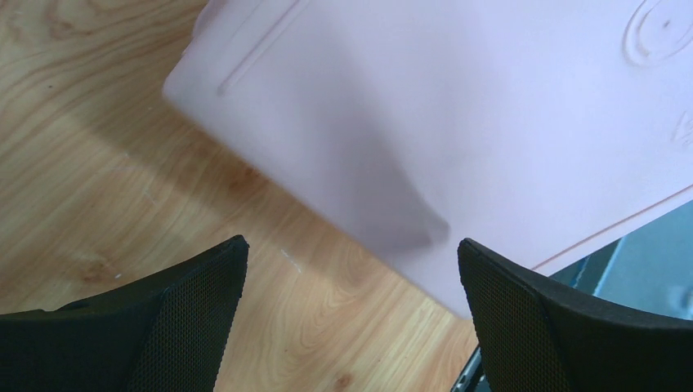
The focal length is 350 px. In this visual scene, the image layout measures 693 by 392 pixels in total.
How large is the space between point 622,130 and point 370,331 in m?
0.200

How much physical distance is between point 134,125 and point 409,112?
13.3 cm

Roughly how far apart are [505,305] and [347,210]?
2.58 inches

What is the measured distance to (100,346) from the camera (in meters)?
0.064

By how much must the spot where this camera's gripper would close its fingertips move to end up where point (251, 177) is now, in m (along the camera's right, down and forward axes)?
(-0.057, -0.031, 0.053)

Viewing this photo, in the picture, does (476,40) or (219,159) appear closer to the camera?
(476,40)

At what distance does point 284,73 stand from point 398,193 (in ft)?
0.204

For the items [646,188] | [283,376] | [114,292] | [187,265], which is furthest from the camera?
[283,376]

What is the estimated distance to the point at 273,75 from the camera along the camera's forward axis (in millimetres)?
107

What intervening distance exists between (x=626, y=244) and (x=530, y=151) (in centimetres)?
47.4

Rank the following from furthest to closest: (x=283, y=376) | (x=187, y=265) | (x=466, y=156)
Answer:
(x=283, y=376), (x=466, y=156), (x=187, y=265)

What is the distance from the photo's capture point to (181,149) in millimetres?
181

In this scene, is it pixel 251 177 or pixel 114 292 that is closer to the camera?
pixel 114 292

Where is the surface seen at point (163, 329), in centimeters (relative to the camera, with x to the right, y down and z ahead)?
(-4.6, 3.2, 8.6)

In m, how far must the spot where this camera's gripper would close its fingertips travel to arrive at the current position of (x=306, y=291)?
0.095

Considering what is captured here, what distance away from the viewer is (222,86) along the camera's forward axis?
0.106 m

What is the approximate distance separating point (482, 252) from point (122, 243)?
16.6cm

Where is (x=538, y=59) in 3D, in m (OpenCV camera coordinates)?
(0.065, -0.049, 0.122)

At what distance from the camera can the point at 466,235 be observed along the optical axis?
155 mm

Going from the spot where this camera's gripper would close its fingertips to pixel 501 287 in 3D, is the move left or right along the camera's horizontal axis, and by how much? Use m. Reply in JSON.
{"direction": "right", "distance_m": 0.046}

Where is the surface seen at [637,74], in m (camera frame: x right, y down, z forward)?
(0.107, -0.047, 0.132)

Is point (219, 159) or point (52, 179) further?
point (219, 159)

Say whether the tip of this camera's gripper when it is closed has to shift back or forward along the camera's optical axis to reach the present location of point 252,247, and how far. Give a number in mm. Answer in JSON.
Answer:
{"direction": "forward", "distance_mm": 58}

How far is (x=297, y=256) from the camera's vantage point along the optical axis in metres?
0.223

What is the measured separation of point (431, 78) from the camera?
0.390ft

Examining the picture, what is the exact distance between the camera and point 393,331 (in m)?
0.275

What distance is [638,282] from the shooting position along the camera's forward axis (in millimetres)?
531
